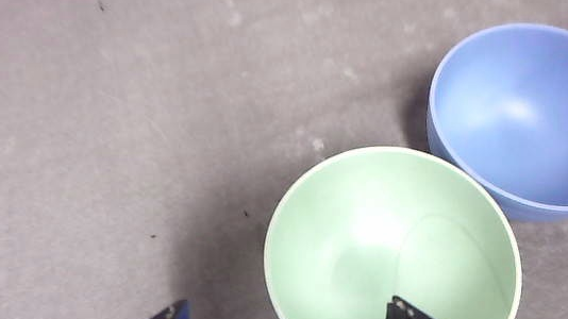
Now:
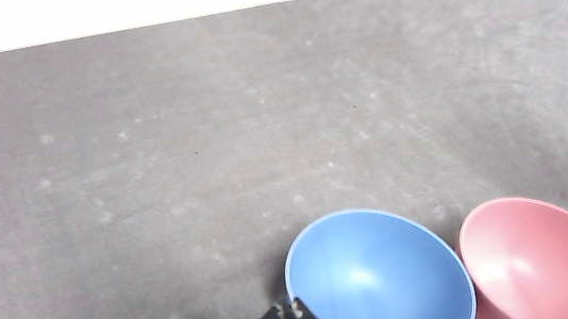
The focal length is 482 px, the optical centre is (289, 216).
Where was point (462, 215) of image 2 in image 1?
out of view
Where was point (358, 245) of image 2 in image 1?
[519, 70]
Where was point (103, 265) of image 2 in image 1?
[232, 69]
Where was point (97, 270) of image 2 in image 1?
[226, 74]
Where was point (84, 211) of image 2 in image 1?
[214, 10]
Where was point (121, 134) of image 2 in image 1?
out of view
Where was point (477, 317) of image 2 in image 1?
out of view
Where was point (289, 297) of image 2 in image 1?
[432, 117]
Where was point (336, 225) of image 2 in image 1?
[498, 43]
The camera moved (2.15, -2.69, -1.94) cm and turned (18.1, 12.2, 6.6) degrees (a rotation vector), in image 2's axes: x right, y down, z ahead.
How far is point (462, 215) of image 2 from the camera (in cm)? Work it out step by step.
In image 1: out of view, so can't triangulate
Depth ≈ 54.1 cm
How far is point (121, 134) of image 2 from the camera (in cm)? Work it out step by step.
In image 1: out of view, so can't triangulate
Depth ≈ 57.8 cm
